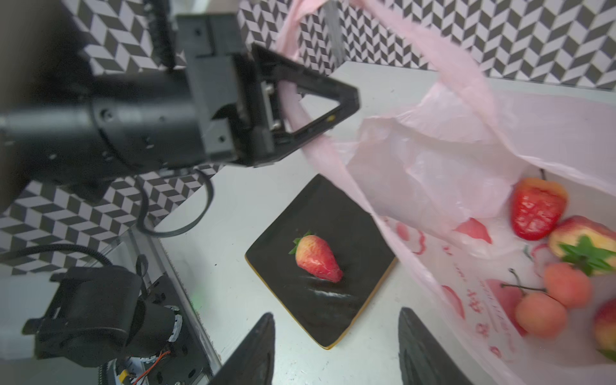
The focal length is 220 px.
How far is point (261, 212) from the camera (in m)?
0.415
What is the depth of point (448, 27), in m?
0.468
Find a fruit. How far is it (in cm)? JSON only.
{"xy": [315, 260], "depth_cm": 26.9}
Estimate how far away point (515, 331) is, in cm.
21.1
